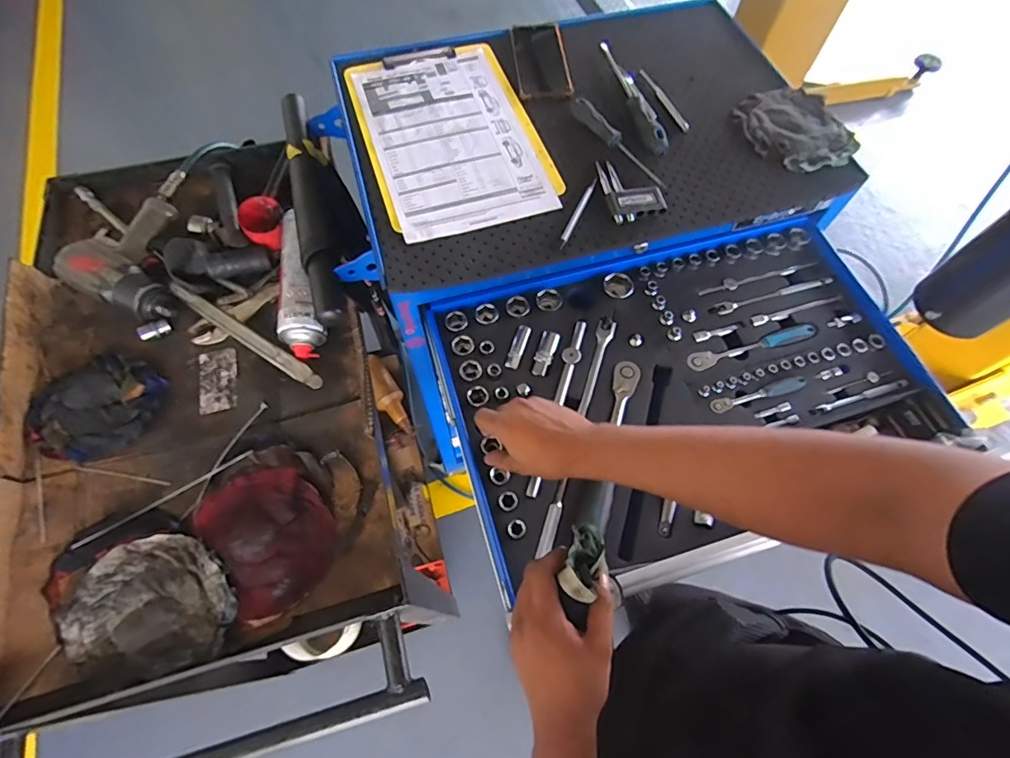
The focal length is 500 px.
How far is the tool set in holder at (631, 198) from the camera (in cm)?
66.8
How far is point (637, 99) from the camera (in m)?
0.731
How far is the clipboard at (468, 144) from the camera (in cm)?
71.7
